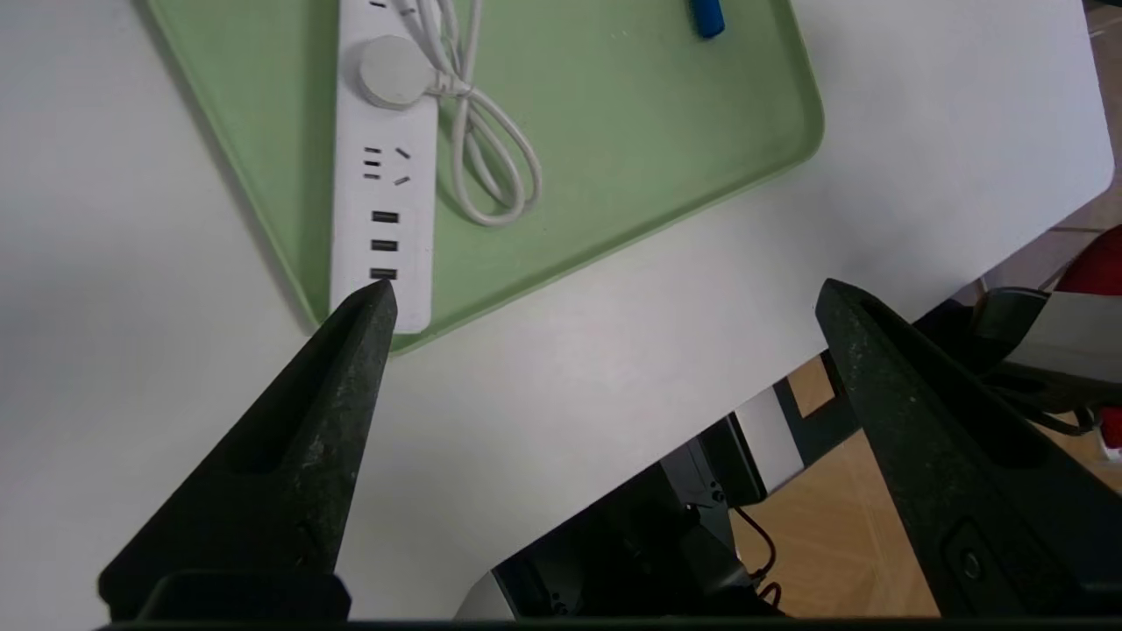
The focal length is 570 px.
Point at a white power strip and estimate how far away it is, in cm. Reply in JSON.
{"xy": [383, 216], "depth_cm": 28.1}
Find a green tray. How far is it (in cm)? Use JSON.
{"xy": [663, 116], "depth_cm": 37.7}
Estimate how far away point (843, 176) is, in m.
0.443
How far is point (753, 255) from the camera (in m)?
0.411
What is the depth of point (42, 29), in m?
0.254
